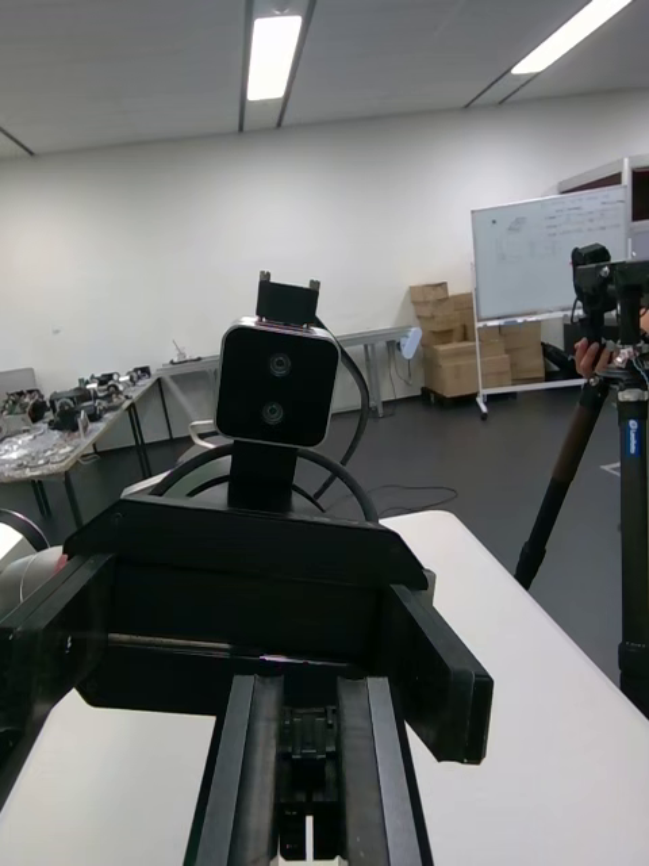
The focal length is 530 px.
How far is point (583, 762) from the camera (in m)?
0.539
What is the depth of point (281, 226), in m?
4.954
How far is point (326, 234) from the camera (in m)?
5.022
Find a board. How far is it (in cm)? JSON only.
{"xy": [523, 257], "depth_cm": 449.1}
